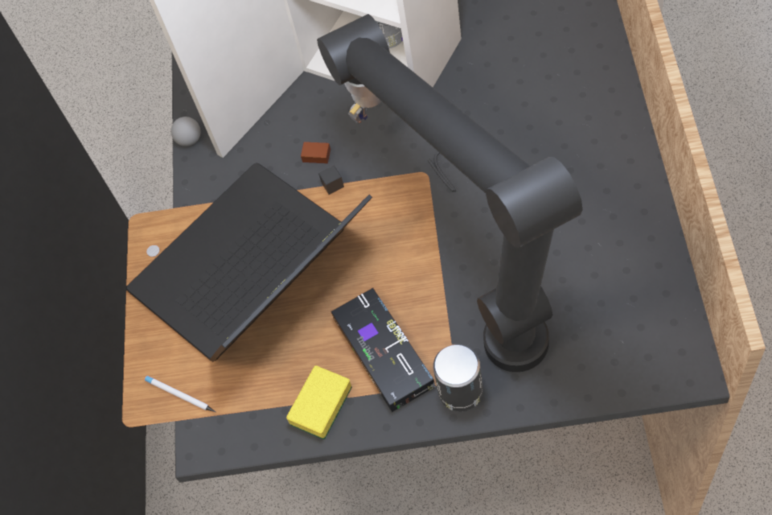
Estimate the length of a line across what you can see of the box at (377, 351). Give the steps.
True size ≈ 8.5 cm
Edge pixels: (361, 362), (404, 335)
Apparent size = √((404 − 361)² + (362 − 335)²) = 51 px
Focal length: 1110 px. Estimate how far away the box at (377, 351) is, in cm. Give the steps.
Depth = focal length × true size ÷ apparent size = 1110 × 8.5 ÷ 51 = 185.0 cm
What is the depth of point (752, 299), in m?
2.835
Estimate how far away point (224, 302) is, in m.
1.960
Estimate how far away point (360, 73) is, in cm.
168.4
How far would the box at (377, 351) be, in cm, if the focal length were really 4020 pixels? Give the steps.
Depth = focal length × true size ÷ apparent size = 4020 × 8.5 ÷ 51 = 670.0 cm
